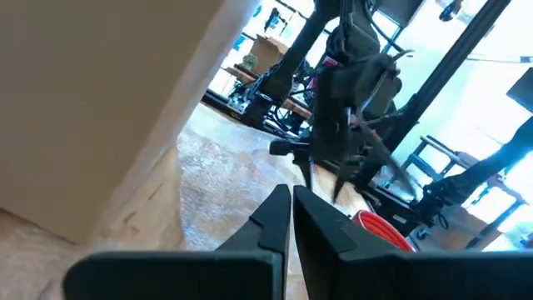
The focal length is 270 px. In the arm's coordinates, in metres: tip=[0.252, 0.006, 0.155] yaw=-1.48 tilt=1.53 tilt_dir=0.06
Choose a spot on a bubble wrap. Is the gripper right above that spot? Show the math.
Bubble wrap: at (234, 174)
Spot straight below the gripper: below the image
Offset right in the image ≈ 0.015 m
Offset up in the image ≈ 0.312 m
Image right, in the arm's axes = (cos(yaw), sin(yaw)) = (cos(-1.48), sin(-1.48)) = (0.091, -0.996)
Image up, in the arm's axes = (-sin(yaw), cos(yaw)) = (0.996, 0.091)
Move = offset right × image right + offset up × image up = 0.015 × (0.091, -0.996) + 0.312 × (0.996, 0.091) = (0.312, 0.013) m
Goal = tip + move = (0.252, 0.006) + (0.312, 0.013) = (0.564, 0.019) m
Length of the move = √(0.312² + 0.013²) = 0.312 m
Lined up (within 0.02 m)? 0.312 ≥ 0.02, so no
